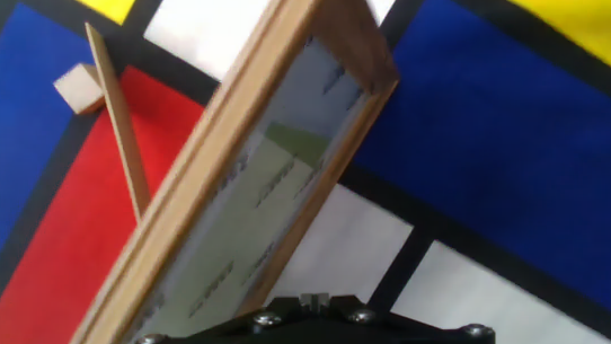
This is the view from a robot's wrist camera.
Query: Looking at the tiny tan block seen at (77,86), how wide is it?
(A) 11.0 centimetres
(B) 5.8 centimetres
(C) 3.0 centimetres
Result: C
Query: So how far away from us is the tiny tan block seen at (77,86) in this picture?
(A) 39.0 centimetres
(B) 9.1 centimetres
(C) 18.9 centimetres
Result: A
